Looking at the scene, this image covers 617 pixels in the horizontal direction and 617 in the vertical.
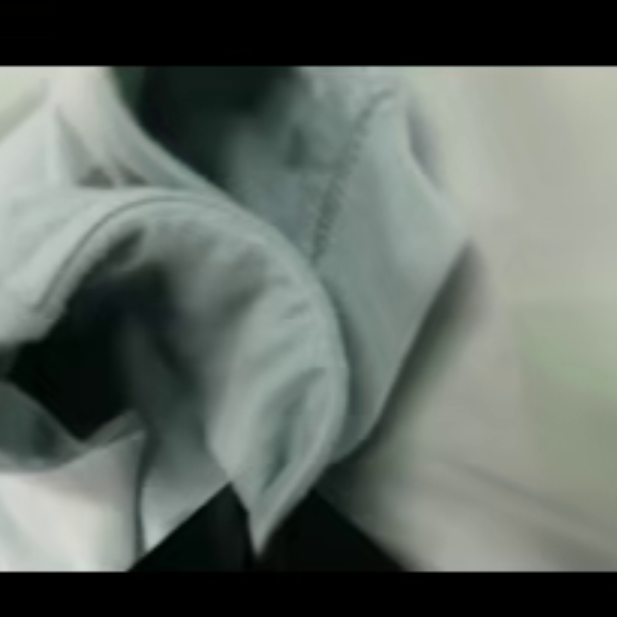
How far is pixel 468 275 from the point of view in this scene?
136 millimetres

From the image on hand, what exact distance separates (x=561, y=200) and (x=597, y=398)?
3.6 cm

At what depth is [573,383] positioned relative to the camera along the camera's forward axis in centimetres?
12.9

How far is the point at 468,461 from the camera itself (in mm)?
149

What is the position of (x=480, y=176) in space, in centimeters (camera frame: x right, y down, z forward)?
(3.1, -2.4, 12.8)

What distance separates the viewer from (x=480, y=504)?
15.0cm

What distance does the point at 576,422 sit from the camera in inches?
5.16

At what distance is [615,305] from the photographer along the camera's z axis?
0.12 metres

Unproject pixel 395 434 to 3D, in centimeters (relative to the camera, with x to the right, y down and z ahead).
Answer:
(2.0, 2.9, 15.8)

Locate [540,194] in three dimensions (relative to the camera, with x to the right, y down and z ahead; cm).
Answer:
(3.9, -1.9, 12.3)

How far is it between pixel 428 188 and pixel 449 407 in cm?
4.6

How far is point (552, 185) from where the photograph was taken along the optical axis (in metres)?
0.12

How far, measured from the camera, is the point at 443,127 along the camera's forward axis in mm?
131

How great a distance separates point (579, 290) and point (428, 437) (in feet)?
0.16

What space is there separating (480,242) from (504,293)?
0.01 metres

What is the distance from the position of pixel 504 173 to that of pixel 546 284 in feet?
0.07

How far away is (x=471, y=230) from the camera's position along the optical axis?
0.13m

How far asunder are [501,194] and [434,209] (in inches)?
0.51
